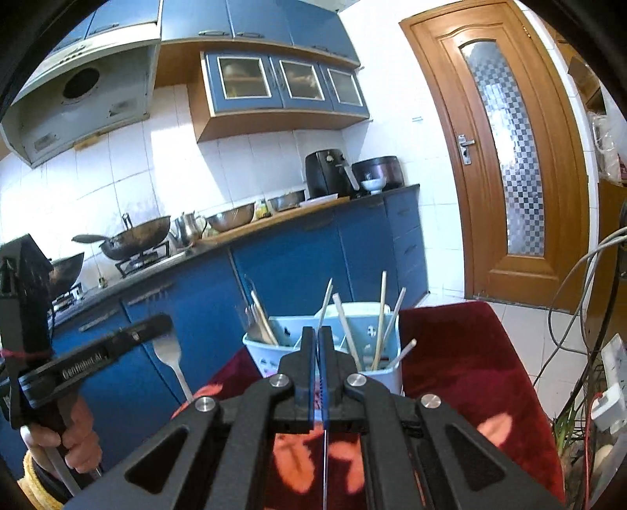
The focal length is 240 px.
the wooden door near <506, 157> rearward offset from the pale blue utensil holder near <386, 321> (centimetres): 62
the dark red patterned cloth near <463, 353> depth from viewpoint (centimetres): 33
the surface at <488, 277> observed depth (centimetres): 123
the surface at <464, 361> vs the surface at <454, 295> nearer: surface at <464, 361>
the surface at <320, 137> vs the surface at <368, 397> nearer camera: surface at <368, 397>
the surface at <473, 272> depth (from camera) (centimetres): 132
